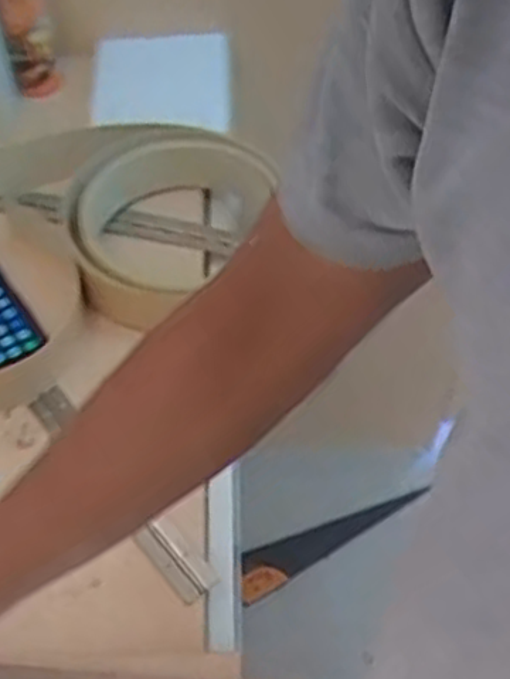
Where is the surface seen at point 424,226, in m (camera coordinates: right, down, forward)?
(0.059, -0.039, 0.324)

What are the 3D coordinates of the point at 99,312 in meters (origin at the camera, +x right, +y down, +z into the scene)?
(-0.137, -0.023, 0.800)

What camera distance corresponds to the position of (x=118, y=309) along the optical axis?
808mm

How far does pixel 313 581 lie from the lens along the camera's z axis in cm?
144.5

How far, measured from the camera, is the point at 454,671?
31.1cm

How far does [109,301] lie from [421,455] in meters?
0.902

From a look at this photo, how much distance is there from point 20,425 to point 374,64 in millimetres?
524

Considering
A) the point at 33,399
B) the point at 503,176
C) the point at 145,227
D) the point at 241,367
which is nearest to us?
the point at 503,176

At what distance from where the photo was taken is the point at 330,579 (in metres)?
1.445

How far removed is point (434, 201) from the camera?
30.9 cm

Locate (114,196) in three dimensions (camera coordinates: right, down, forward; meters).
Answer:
(-0.133, -0.132, 0.866)

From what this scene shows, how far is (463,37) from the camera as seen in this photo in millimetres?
275

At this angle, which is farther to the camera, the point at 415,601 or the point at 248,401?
the point at 248,401

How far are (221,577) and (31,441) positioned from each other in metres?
0.199

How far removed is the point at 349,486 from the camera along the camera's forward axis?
5.041ft

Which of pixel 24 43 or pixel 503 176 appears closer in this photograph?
pixel 503 176

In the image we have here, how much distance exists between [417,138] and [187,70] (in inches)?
28.54

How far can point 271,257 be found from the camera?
1.435 ft

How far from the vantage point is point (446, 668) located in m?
0.315

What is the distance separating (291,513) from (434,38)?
1.279m

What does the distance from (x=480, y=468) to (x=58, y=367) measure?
528 mm

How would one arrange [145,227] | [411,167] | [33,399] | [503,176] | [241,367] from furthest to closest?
[145,227] > [33,399] > [241,367] > [411,167] > [503,176]

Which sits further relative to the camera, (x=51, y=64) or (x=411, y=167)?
(x=51, y=64)
